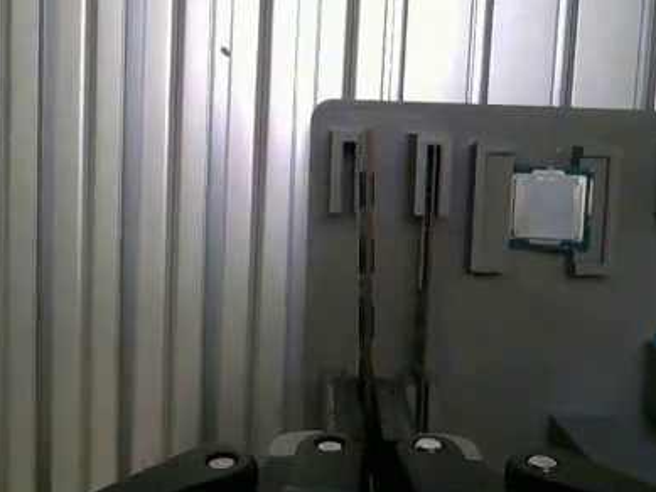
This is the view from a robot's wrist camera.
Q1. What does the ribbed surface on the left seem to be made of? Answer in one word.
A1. metal

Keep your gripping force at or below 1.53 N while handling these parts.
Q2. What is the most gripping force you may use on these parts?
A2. 1.53 N

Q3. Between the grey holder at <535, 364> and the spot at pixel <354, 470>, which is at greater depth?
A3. the grey holder at <535, 364>

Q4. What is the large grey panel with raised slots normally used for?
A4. holding parts in place

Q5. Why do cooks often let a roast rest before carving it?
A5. Resting helps the meat keep its juices when it is cut.

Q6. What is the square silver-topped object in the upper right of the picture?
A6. a computer processor

